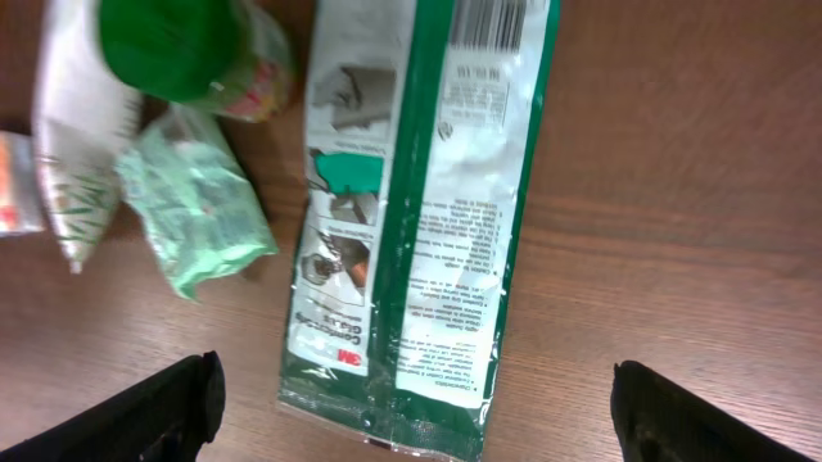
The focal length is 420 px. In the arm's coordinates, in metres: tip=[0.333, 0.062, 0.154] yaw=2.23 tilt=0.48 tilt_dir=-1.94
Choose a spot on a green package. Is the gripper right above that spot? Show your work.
Green package: pixel (186, 186)
Where the gripper would land: (474, 288)
Error right in the picture ≈ -0.177 m
Error up in the picture ≈ 0.059 m
Picture right, in the arm's axes = (cos(yaw), sin(yaw)) = (cos(2.23), sin(2.23)) = (-0.612, 0.790)
Picture up, in the arm's axes = (-sin(yaw), cos(yaw)) = (-0.790, -0.612)
Move = error right × picture right + error up × picture up = -0.177 × (-0.612, 0.790) + 0.059 × (-0.790, -0.612) = (0.062, -0.176) m
Target = tip + move = (0.333, 0.062) + (0.062, -0.176) = (0.395, -0.114) m
Distance to move = √(0.062² + (-0.176)²) = 0.187 m
Lined up (within 0.02 m)? 0.187 ≥ 0.02, so no
